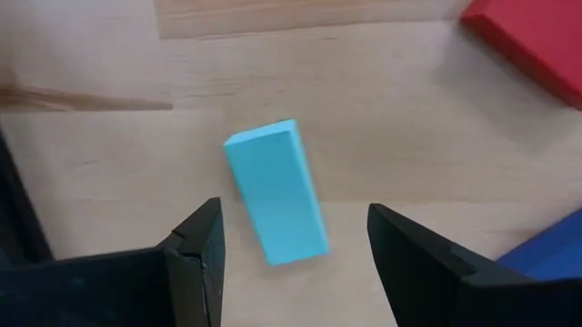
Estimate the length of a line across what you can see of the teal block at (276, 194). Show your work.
Real size ≈ 3.0 cm
Endpoints: (245, 203), (312, 185)
Size in pixels = sqrt((312 - 245)^2 + (203 - 185)^2) = 69 px
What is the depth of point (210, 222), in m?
0.080
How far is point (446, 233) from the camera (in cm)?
14.6
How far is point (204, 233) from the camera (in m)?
0.072
